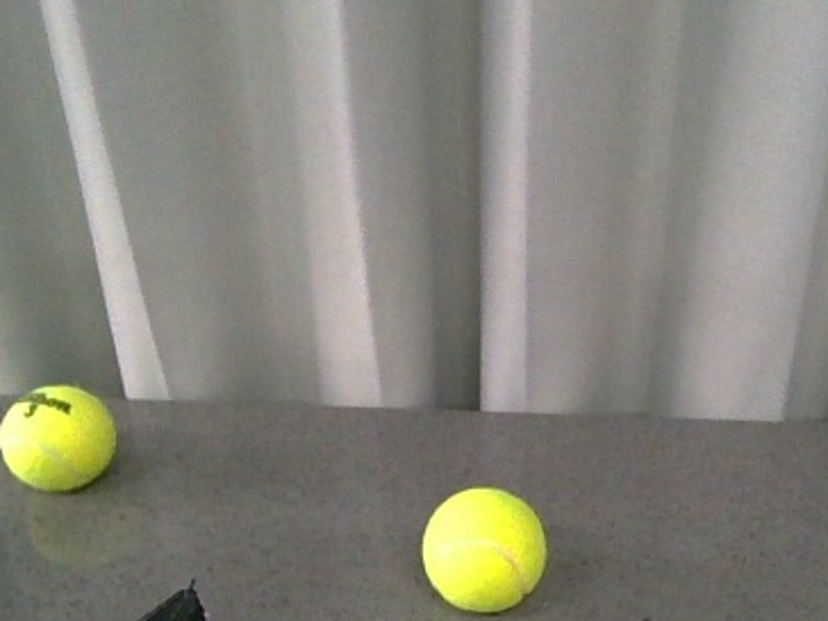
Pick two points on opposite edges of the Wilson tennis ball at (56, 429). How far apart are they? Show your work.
Real size ≈ 6.9 cm
Endpoints: (56, 385), (56, 490)
Apparent size = 490 − 385 = 105 px
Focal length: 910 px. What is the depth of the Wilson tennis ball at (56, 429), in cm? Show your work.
Depth = focal length × real size ÷ apparent size = 910 × 6.9 ÷ 105 = 59.8 cm
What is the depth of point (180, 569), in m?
0.544
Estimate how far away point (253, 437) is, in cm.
68.2
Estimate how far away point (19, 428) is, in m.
0.575
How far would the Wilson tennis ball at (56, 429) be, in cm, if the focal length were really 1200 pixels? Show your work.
Depth = focal length × real size ÷ apparent size = 1200 × 6.9 ÷ 105 = 78.9 cm
